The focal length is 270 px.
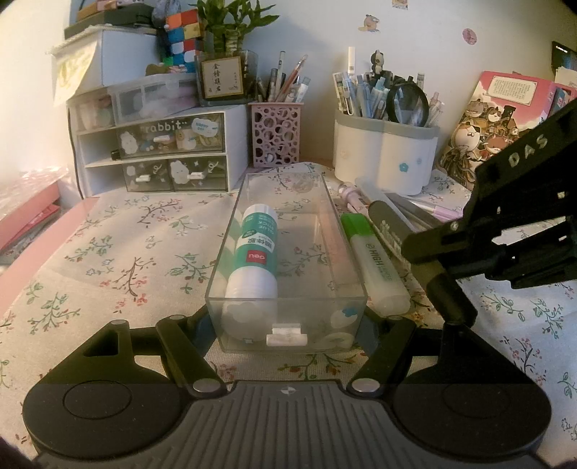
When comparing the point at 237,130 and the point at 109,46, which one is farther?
the point at 237,130

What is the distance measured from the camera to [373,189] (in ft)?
0.832

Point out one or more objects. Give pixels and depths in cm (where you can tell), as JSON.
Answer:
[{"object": "white-and-green glue stick", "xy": [254, 258], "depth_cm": 15.2}, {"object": "clear rectangular plastic box", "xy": [285, 318]}, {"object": "green-capped highlighter", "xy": [375, 262], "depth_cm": 18.2}]

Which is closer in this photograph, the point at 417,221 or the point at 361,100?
the point at 417,221

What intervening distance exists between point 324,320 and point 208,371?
2.45 inches

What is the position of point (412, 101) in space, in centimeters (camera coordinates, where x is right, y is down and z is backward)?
(14.9, -17.0, -26.5)

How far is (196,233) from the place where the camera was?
0.736 feet

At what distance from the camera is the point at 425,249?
5.04 inches

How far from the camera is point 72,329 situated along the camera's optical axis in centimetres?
13.1

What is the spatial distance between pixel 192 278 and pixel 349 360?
11.7 cm

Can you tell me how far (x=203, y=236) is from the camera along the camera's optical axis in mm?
221

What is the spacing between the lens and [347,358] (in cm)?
13.0

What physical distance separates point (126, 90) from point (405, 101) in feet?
1.044

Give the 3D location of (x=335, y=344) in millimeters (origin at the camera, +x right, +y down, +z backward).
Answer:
(23, 50, -125)

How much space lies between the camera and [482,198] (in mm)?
85

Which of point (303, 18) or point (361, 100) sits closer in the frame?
point (361, 100)

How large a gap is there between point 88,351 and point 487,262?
0.186 meters

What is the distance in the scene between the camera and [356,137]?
28.5 cm
